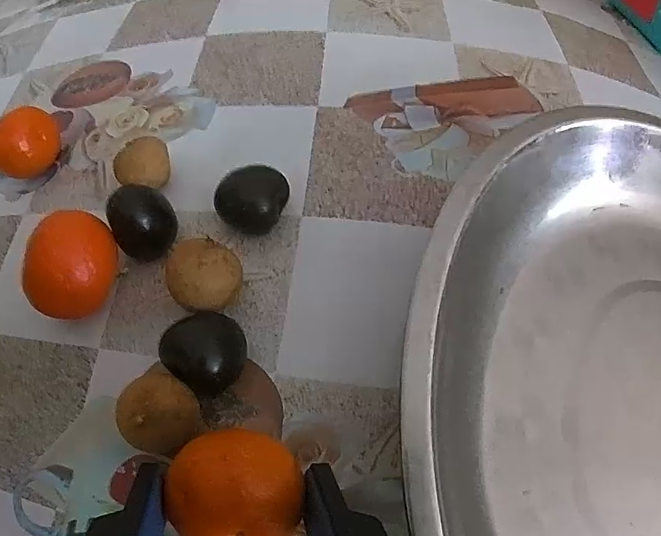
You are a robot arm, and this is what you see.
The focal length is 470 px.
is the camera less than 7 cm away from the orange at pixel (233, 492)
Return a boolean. false
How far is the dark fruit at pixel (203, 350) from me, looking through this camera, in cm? 13.0 cm
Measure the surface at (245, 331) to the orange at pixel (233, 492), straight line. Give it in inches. 2.6 in
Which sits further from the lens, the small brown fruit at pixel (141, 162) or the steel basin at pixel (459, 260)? the small brown fruit
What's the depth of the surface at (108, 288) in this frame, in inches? 5.8 in
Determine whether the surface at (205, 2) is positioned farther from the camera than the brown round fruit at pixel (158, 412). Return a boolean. true
